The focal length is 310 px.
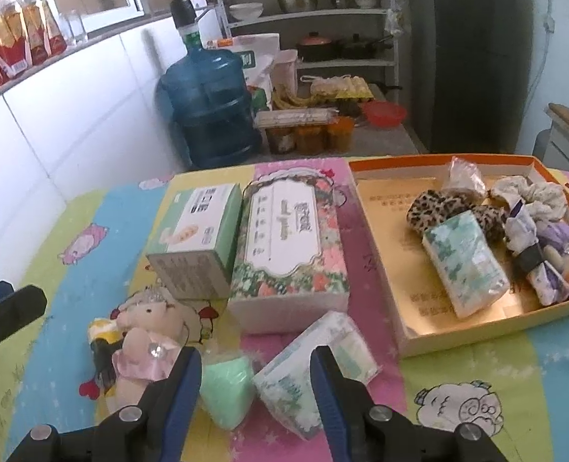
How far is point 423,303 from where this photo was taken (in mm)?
238

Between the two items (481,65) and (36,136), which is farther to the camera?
(481,65)

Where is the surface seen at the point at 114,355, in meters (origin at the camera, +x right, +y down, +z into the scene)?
(-0.121, 0.086, 0.184)

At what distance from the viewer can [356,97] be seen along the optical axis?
1.288 metres

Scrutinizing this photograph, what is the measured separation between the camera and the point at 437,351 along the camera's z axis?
208 mm

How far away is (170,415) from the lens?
72 millimetres

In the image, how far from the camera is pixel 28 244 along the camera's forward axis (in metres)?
0.388

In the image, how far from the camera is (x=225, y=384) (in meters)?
0.182

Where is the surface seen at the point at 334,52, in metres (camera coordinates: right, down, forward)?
(0.330, -1.139, 1.731)

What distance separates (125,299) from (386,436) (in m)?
0.301

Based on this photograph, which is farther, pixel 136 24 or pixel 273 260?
pixel 136 24

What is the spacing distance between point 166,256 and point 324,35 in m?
2.098

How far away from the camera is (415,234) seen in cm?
29.7

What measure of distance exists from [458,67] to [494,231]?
1733mm

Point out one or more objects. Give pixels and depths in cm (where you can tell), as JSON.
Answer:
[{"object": "leopard scrunchie", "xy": [439, 210], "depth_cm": 28.5}, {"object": "mint green sponge", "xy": [228, 389], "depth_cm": 18.0}, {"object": "white scrunchie", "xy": [535, 195]}, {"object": "soft tissue pack", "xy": [292, 382], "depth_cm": 17.2}, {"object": "blue water jug", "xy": [210, 110]}, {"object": "orange tray", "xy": [383, 272], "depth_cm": 24.0}]

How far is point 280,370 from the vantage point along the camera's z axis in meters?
0.175

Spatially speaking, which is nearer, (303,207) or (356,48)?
(303,207)

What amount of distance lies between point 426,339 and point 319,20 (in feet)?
7.045
